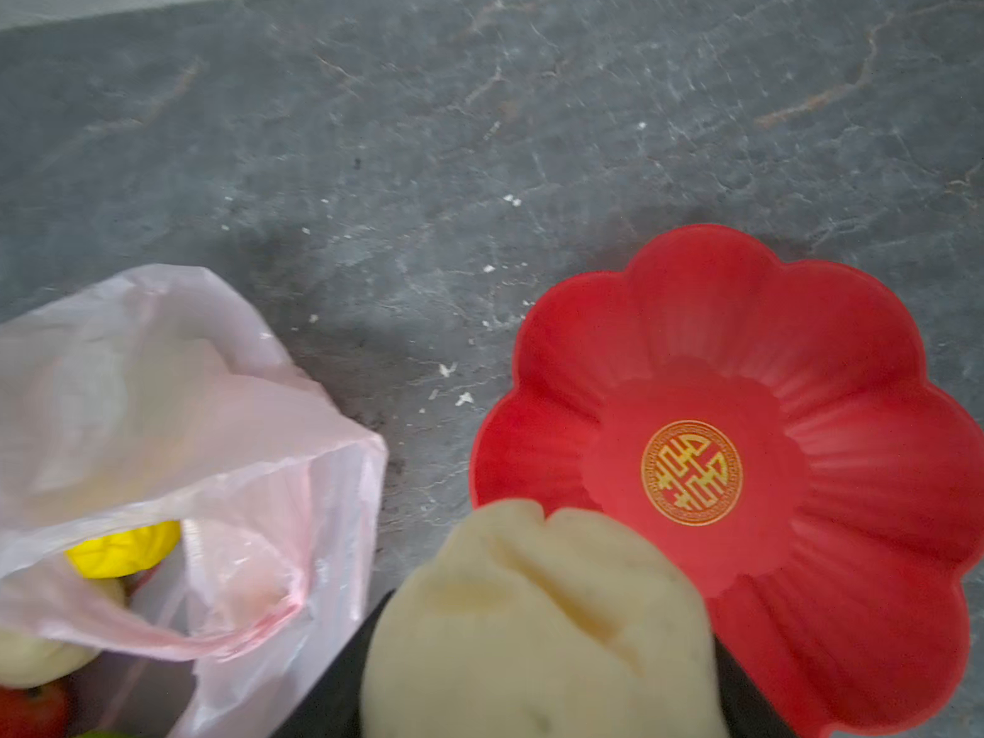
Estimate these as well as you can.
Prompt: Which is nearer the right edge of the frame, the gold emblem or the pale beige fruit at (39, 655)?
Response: the gold emblem

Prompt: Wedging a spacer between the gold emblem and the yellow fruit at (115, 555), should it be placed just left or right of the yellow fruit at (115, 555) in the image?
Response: right

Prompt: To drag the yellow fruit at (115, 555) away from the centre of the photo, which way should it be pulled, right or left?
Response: left

